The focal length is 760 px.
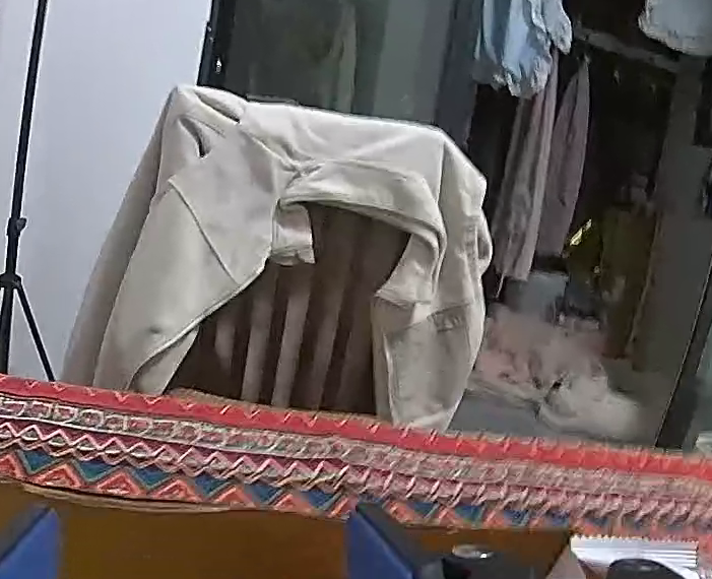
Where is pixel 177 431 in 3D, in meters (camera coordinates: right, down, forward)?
(-0.121, 0.097, 0.503)

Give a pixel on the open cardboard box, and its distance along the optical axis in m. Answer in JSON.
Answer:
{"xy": [212, 543], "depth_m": 0.308}

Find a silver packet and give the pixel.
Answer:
[672, 555]

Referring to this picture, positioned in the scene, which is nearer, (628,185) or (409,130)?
(409,130)

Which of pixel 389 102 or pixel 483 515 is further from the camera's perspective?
pixel 389 102

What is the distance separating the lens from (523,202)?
3.123m

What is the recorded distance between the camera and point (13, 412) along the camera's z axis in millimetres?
468

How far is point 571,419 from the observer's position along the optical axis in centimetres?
270.9

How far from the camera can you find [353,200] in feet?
3.525

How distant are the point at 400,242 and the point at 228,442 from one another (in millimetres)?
648

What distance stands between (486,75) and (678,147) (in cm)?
169.1

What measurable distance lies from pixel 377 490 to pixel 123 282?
638 millimetres

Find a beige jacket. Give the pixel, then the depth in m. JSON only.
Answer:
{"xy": [294, 227], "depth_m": 1.075}

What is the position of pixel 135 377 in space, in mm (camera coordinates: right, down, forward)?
(-298, 119, 998)

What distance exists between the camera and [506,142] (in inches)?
125.44

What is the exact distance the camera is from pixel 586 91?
3.102 m

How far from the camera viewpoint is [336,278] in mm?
1121

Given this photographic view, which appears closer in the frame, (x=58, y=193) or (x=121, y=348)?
(x=121, y=348)

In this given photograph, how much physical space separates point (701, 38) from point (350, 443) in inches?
112.37

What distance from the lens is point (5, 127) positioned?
150.3 centimetres
